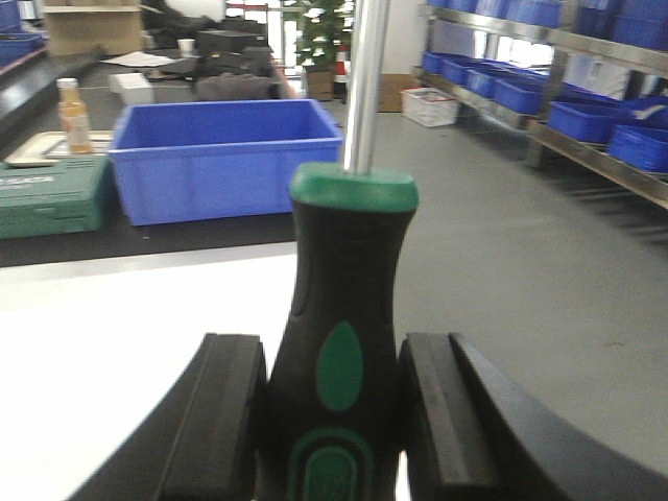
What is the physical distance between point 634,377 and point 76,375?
171.1cm

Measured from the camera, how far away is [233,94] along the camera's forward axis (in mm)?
1698

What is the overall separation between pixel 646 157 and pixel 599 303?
88.0 centimetres

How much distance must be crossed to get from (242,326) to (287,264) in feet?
0.666

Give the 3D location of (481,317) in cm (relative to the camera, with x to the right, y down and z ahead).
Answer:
(57.5, 32.5, 202.0)

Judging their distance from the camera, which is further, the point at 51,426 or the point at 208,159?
the point at 208,159

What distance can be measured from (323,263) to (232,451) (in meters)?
0.038

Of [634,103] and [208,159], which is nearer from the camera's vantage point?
[208,159]

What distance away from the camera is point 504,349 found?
73.20 inches

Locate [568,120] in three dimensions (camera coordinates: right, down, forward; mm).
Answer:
(1316, -643, 2925)

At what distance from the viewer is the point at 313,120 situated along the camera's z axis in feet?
4.307

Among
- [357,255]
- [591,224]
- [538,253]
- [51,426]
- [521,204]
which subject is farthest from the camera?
[521,204]

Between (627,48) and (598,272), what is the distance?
1073 millimetres

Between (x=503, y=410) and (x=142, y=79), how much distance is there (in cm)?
209.8

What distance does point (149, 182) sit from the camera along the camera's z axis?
40.80 inches

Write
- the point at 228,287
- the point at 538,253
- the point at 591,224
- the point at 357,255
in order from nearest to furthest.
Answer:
1. the point at 357,255
2. the point at 228,287
3. the point at 538,253
4. the point at 591,224

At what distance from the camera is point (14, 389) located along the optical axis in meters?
0.734

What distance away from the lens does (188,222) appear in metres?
1.108

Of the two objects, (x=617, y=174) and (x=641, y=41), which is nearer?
(x=617, y=174)

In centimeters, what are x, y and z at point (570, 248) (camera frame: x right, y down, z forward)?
(113.7, 6.9, 250.4)

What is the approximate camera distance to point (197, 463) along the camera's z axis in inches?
2.81

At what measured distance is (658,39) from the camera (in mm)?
2756

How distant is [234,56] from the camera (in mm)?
2200
